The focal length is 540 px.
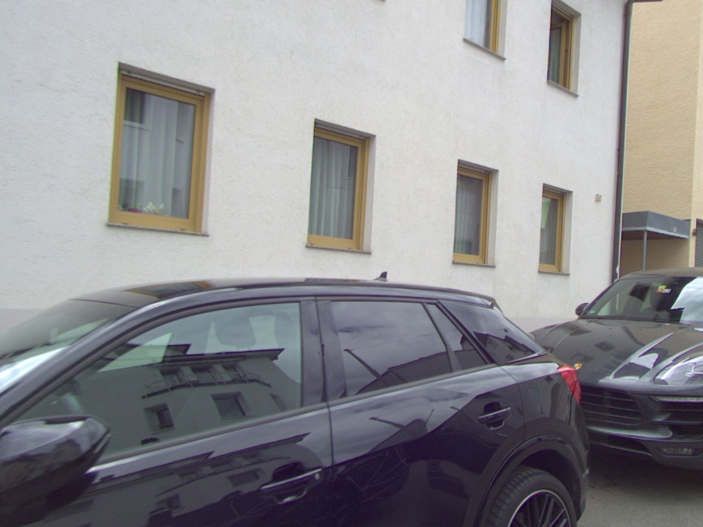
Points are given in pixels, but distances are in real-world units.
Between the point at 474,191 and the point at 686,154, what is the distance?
7.51 metres

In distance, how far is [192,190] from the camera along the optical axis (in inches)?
207

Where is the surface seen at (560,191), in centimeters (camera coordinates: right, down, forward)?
(348, -116, 882)

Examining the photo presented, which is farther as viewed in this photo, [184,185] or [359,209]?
[359,209]

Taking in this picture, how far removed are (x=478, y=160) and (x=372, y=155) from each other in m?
1.80

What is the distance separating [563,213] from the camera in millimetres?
8875

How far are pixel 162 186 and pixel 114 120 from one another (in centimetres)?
70

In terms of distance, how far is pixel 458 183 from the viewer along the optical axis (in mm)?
7657

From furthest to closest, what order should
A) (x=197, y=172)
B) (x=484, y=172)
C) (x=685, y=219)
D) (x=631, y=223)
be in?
(x=685, y=219) → (x=631, y=223) → (x=484, y=172) → (x=197, y=172)

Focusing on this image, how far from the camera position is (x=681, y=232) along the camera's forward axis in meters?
11.5

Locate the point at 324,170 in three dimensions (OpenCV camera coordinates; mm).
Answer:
(-312, -1052, 6446)

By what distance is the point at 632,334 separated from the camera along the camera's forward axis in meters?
4.06

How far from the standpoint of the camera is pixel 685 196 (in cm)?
1209

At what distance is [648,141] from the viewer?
1286 cm

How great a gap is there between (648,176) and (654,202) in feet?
2.07

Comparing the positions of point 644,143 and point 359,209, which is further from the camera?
point 644,143

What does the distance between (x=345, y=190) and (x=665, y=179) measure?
31.7 feet

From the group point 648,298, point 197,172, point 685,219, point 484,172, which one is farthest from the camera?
point 685,219

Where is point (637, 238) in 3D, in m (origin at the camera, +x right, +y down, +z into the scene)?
(7.08, -0.61, 12.98)

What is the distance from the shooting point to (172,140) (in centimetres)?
540

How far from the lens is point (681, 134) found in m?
12.2

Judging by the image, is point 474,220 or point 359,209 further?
point 474,220

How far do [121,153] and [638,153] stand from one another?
12.3 meters
